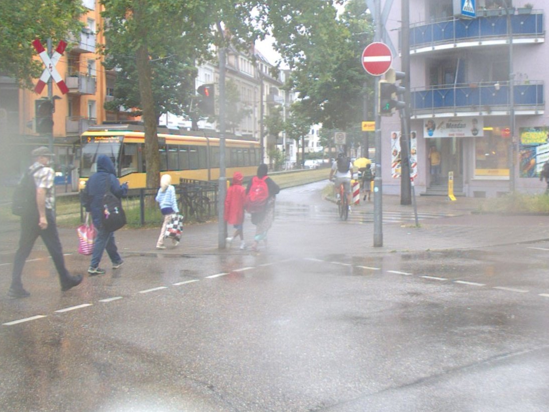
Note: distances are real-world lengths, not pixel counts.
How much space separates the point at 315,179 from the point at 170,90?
1570 inches

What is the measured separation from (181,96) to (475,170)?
25232 millimetres

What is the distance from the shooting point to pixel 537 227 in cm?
754

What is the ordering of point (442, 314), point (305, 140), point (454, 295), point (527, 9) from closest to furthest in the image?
point (442, 314), point (454, 295), point (305, 140), point (527, 9)

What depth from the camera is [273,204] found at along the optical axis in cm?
1489

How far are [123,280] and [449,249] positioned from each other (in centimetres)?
637

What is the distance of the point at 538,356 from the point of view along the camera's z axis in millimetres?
7423

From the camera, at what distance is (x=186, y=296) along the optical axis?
9.70 m

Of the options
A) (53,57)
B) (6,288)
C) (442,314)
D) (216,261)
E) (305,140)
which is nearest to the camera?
(442,314)

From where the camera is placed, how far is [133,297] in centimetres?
967

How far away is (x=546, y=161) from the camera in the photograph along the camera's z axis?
2859 centimetres

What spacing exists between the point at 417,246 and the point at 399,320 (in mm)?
6976

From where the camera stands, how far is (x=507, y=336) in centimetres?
736

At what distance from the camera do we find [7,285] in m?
11.2

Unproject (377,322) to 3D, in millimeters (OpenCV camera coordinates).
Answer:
(997, 1071, 7790)

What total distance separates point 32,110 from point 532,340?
45841 millimetres

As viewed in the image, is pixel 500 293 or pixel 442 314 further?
pixel 500 293

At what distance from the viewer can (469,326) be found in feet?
24.9

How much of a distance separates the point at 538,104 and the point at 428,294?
80.4 feet

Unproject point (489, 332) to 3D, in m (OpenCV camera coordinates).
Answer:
(2.01, 1.12, 7.47)

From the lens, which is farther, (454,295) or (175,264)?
(175,264)

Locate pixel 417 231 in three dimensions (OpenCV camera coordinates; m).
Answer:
(3.13, 0.54, 17.54)

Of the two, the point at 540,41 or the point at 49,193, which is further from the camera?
the point at 540,41
